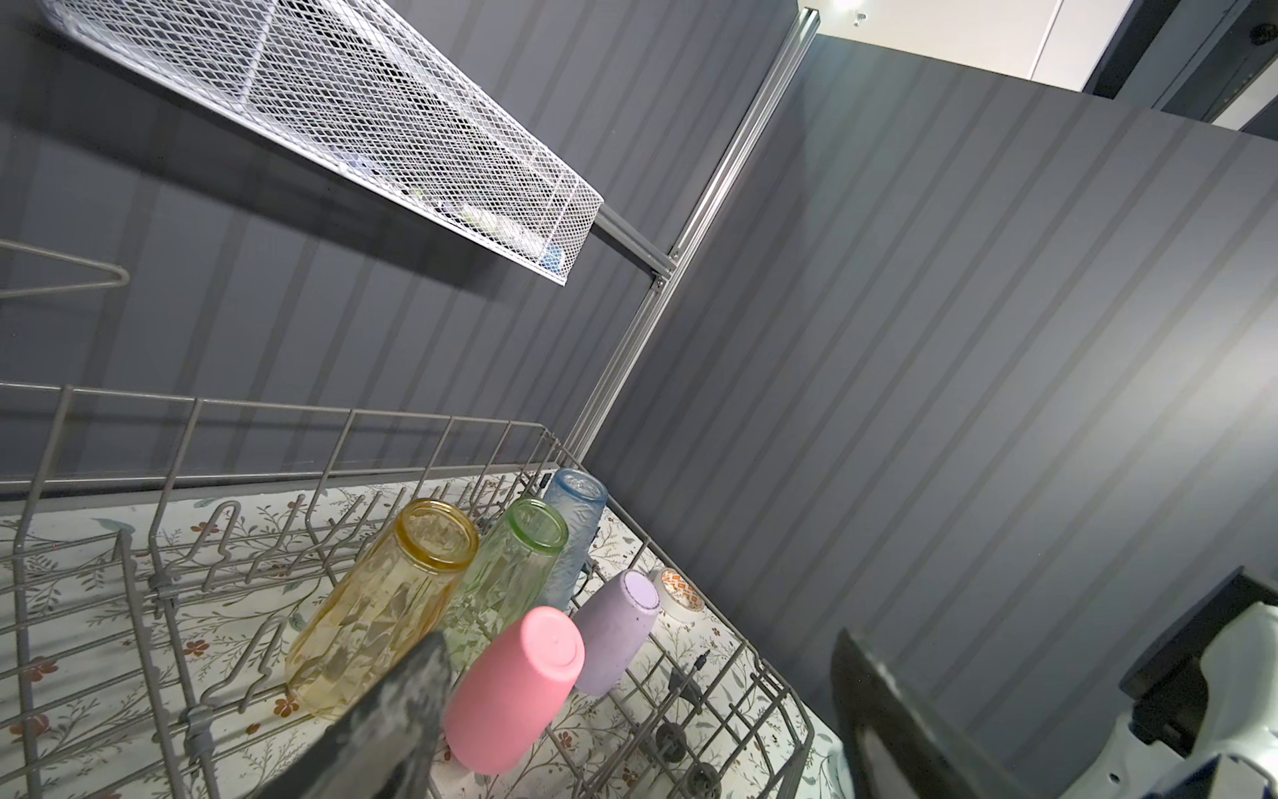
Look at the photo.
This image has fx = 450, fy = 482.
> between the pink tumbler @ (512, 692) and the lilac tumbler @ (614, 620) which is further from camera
the lilac tumbler
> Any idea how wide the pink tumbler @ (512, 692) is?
around 2.8 inches
